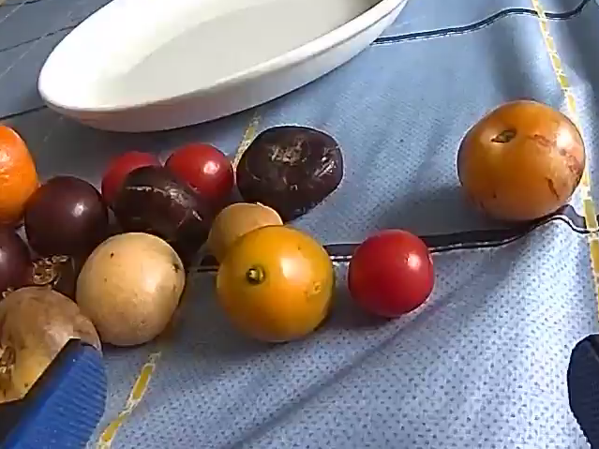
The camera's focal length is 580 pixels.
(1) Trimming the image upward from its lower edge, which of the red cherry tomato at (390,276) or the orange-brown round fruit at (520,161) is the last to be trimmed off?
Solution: the orange-brown round fruit
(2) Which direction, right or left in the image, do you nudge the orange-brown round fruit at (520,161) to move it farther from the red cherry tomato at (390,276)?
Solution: right
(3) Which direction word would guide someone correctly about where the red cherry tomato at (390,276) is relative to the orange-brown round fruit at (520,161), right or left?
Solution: left
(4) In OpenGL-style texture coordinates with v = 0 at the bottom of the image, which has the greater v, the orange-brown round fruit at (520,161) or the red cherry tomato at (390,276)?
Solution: the orange-brown round fruit
